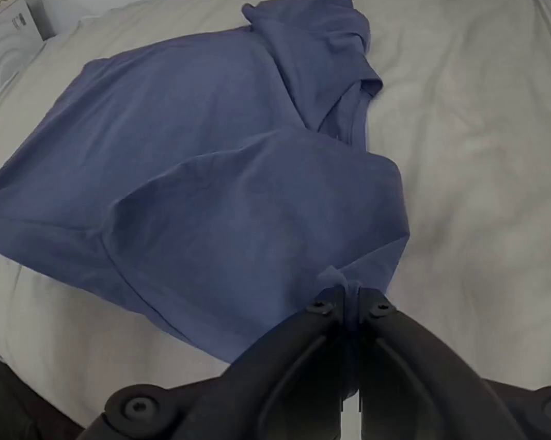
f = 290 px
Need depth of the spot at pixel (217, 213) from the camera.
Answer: 198 millimeters.
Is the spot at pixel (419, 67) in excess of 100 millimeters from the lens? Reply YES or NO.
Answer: YES.
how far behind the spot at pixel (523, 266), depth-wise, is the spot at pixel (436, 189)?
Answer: 52 millimeters.
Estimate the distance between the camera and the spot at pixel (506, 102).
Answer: 228 millimeters.
